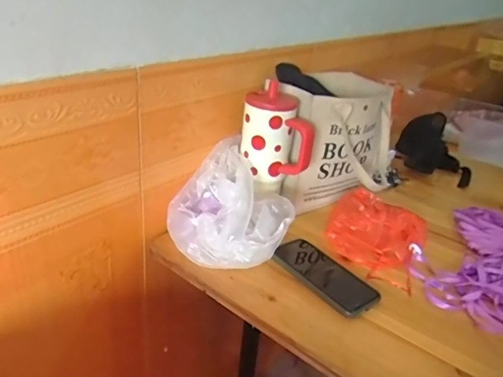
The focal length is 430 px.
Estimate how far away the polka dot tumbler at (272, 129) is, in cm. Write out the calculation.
Edge pixels: (275, 79), (275, 191)
True span ≈ 19.0 cm
Span in pixels = 191 − 79 = 112 px
Distance = focal length × true span / span in pixels = 430 × 19.0 / 112 = 72.9 cm
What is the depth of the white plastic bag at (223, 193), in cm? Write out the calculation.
Edge pixels: (240, 136), (167, 228)
True span ≈ 18.6 cm
Span in pixels = √((240 − 167)² + (228 − 136)²) = 117 px
Distance = focal length × true span / span in pixels = 430 × 18.6 / 117 = 68.4 cm
